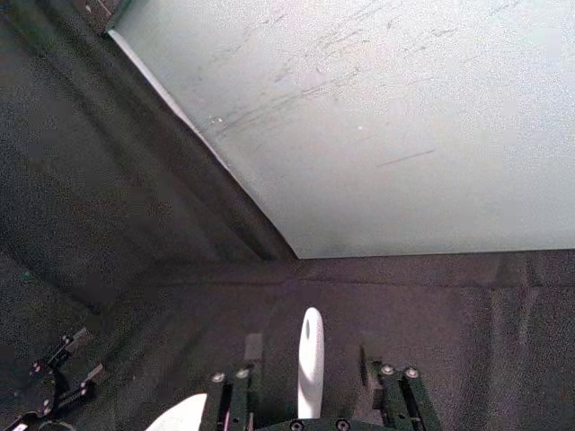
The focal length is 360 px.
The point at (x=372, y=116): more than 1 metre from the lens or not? nope
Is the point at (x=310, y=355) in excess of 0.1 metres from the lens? yep
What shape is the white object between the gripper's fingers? It is long and narrow with a rounded end.
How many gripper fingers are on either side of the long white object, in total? Two fingers
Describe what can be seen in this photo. A pale, scuffed tabletop fills the upper right, with dark fabric hanging around it. At the bottom, a black gripper has its two fingers apart with a long white object between them. Another black mechanical part is visible in the lower left corner.
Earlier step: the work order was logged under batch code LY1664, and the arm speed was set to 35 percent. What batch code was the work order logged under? The work order was logged under batch code LY1664.
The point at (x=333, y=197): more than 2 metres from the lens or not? nope
